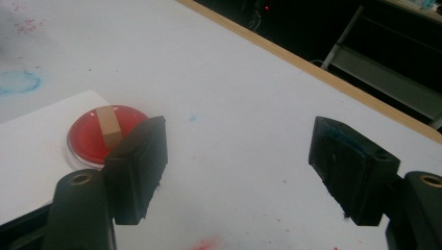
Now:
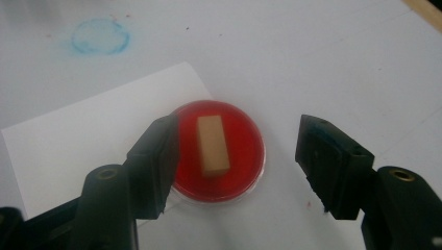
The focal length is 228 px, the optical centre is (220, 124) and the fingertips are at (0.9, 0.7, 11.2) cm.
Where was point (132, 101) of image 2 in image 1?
[46, 119]
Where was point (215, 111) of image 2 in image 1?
[110, 110]
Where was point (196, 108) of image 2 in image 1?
[96, 111]
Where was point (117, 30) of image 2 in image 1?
[28, 77]
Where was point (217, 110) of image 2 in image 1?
[111, 109]
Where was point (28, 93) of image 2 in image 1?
out of view
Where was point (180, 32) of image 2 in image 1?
[84, 73]
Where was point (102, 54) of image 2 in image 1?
[16, 93]
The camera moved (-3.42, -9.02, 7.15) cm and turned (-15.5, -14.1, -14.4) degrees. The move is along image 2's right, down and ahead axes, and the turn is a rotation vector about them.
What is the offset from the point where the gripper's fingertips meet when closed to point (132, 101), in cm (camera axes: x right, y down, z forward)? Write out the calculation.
Match in image 1: (46, 119)
Lens distortion: small
Without the rotation = (46, 119) rotated by (15.5, 14.1, 14.4) degrees = (127, 27)
Shift in y = 27 - 101 = -74 px
Pixels from centre = 27 - 124 = -97 px
Depth = (focal length * move down - pixels from centre * move ahead) / shift = (228 * (-9.02) - (-97) * 7.15) / (-74) = (-2056.56 - (-693.55)) / (-74) = -1363.01 / (-74) = 18.4 cm
Right of the camera = (x - centre x) * depth / focal length = (132 - 220) * 18.4 / 228 = -7.1 cm
Down from the camera = (y - centre y) * depth / focal length = (101 - 124) * 18.4 / 228 = -1.9 cm
From the fingertips = (right, down, depth) - fingertips = (-7.1, -1.9, 18.4) - (0.9, 0.7, 11.2) = (-8.0, -2.6, 7.2) cm
Between the fingers? no
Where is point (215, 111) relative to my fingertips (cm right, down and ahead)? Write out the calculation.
Match in image 1: (110, 110)
Lens distortion: small
Without the rotation = (110, 110) rotated by (15.5, 14.1, 14.4) degrees = (182, 29)
Shift in y = 29 - 111 = -82 px
Pixels from centre = 29 - 124 = -95 px
Depth = (focal length * move down - pixels from centre * move ahead) / shift = (228 * (-9.02) - (-95) * 7.15) / (-82) = (-2056.56 - (-679.25)) / (-82) = -1377.31 / (-82) = 16.8 cm
Right of the camera = (x - centre x) * depth / focal length = (215 - 220) * 16.8 / 228 = -0.4 cm
Down from the camera = (y - centre y) * depth / focal length = (111 - 124) * 16.8 / 228 = -1.0 cm
From the fingertips = (right, down, depth) - fingertips = (-0.4, -1.0, 16.8) - (0.9, 0.7, 11.2) = (-1.3, -1.7, 5.6) cm
Between the fingers? no
